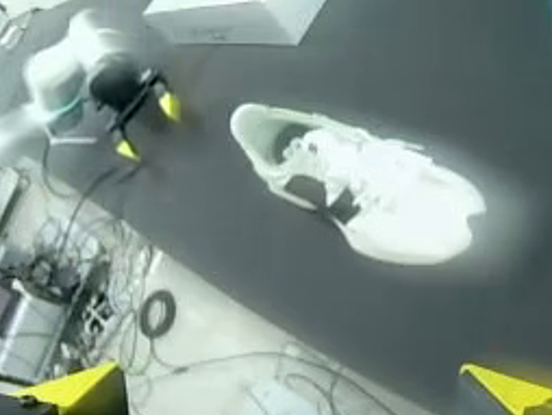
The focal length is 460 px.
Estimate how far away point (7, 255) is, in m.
2.157
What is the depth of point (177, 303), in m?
1.693
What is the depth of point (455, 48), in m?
0.535
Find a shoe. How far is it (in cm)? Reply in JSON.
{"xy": [396, 207], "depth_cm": 40.3}
